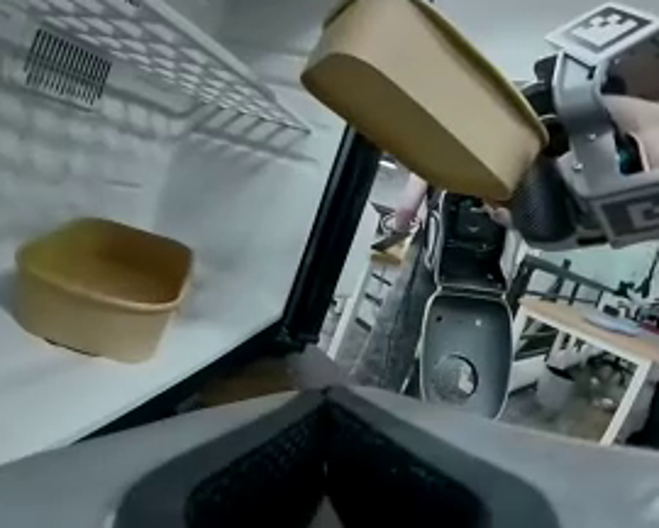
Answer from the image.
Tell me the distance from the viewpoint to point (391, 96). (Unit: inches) About 7.2 in from the camera.
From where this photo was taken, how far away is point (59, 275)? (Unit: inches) Point (59, 275) sits about 10.8 in away.
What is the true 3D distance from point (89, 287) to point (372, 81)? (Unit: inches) 11.8 in
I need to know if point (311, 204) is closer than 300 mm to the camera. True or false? false
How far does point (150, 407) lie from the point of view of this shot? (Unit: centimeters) Somewhere near 22.4 cm.
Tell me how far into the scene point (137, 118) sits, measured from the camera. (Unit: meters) About 0.368 m from the camera.
